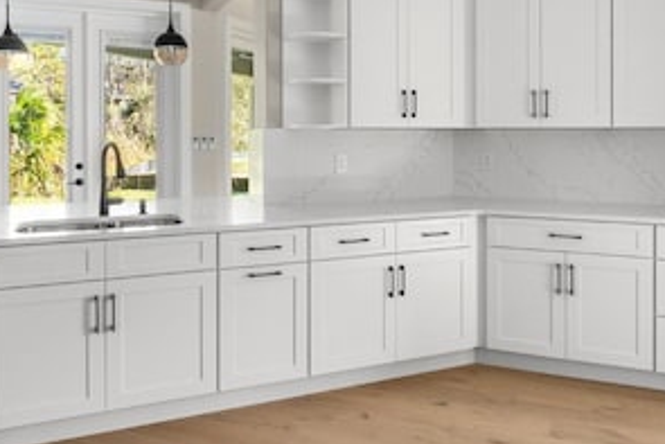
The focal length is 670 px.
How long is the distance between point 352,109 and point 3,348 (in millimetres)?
2019

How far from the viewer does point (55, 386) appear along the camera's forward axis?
2.84 metres

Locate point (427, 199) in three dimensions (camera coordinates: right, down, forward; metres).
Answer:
(0.59, -0.16, 4.14)

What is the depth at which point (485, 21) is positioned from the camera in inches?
148

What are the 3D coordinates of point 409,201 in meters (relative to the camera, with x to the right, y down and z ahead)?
(0.46, -0.14, 4.03)

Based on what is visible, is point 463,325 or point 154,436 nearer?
point 154,436

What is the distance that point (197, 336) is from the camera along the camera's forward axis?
3.08 m

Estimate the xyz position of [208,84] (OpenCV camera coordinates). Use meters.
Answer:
(-1.06, -1.19, 5.58)

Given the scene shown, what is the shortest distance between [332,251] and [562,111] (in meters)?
1.52

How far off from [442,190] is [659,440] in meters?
1.86

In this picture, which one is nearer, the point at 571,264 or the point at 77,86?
the point at 571,264

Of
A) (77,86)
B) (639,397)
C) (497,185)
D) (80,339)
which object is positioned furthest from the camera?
(77,86)

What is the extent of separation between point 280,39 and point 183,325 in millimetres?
1672

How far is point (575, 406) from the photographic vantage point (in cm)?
328

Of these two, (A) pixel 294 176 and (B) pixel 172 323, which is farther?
(A) pixel 294 176

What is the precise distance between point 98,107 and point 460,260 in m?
3.41

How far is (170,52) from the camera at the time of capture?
383 cm

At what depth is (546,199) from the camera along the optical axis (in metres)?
4.06

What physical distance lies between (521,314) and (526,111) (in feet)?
3.67

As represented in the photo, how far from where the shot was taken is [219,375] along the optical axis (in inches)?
124

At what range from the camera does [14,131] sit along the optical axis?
5.30 meters

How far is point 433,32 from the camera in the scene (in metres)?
3.73

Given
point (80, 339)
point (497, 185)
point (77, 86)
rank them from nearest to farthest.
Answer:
point (80, 339) → point (497, 185) → point (77, 86)
